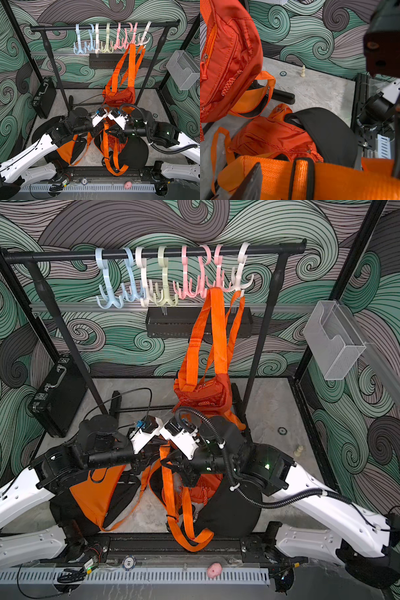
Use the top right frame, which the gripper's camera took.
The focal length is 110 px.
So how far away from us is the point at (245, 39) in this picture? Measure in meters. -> 0.216m
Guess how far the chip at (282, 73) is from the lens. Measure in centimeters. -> 64.6cm
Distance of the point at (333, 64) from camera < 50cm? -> No
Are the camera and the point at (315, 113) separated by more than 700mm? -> No
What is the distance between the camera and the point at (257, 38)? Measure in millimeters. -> 214mm
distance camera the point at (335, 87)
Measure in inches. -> 24.0in
